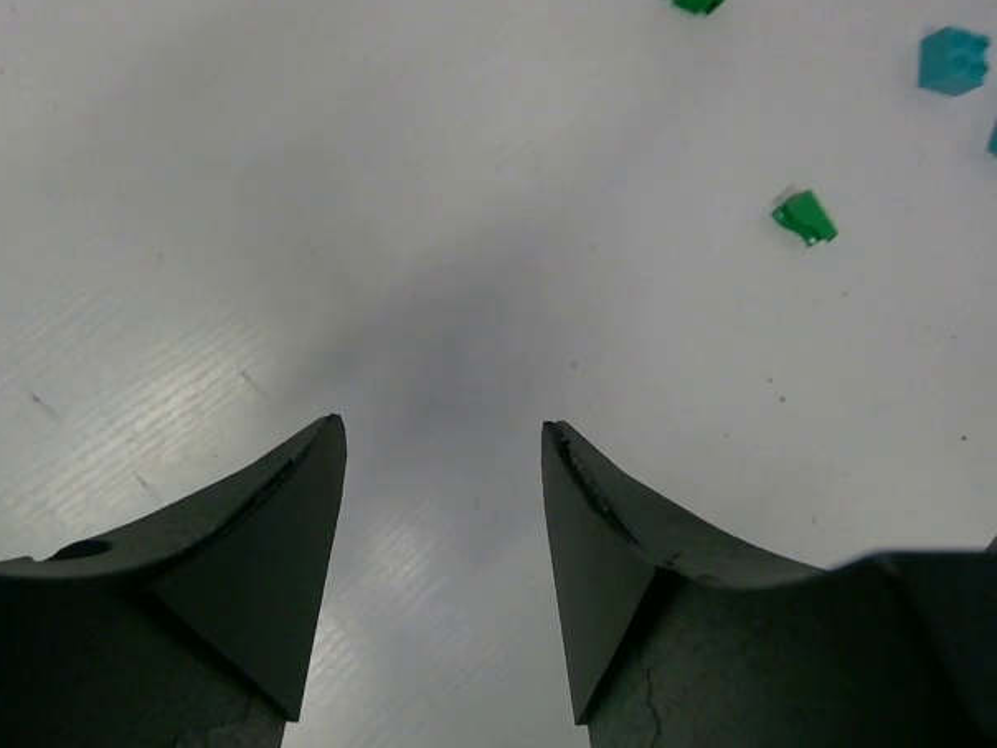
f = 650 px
**distance from camera to the small teal brick at 954,66? Give it in inches.**
15.6 in

**Test item: indicate whether the small teal brick at 954,66 is located left or right of the gripper.**
Right

